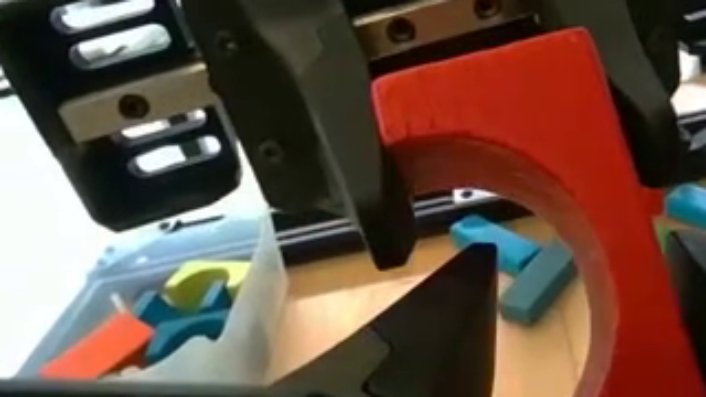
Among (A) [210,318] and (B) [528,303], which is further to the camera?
(A) [210,318]

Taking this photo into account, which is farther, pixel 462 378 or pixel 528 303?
pixel 528 303

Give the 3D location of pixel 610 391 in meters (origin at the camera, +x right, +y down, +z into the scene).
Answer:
(0.029, 0.022, 0.078)

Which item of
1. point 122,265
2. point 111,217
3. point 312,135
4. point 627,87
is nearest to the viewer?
point 627,87

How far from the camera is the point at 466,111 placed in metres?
0.09

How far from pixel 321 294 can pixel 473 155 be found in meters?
0.44

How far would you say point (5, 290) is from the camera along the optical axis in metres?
2.70

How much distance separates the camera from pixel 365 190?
3.91 inches

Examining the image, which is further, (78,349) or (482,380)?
(78,349)

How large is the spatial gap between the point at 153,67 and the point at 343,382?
128mm

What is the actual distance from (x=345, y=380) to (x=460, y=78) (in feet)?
0.14

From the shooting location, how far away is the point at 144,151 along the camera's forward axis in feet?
0.61

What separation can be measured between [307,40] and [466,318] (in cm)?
7.1

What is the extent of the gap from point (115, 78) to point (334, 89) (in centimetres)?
7.7

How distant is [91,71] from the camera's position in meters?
0.17

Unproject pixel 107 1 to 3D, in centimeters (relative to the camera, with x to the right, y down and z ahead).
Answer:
(-5.4, -4.5, 17.1)

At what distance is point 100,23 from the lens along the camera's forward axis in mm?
170

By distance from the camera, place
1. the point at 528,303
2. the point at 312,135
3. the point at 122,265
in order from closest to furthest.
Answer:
the point at 312,135, the point at 528,303, the point at 122,265

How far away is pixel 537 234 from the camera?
501 mm

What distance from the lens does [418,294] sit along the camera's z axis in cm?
8.2

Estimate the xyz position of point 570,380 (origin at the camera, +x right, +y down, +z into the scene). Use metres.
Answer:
(0.117, 0.099, 0.378)

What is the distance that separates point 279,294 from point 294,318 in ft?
0.07

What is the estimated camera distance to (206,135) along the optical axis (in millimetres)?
184
